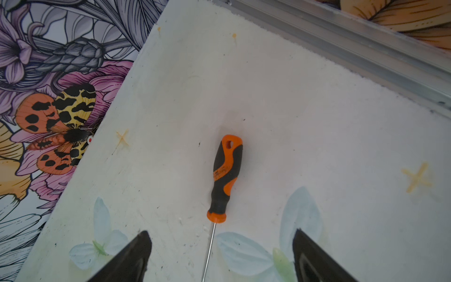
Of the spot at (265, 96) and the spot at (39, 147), the spot at (39, 147) is higher.
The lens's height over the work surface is 0.163m.
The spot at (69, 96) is 0.036m above the work surface.
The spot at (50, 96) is 0.053m above the work surface.
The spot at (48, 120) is 0.044m above the work surface.
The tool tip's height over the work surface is 0.070m.
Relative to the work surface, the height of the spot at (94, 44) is 0.038m.
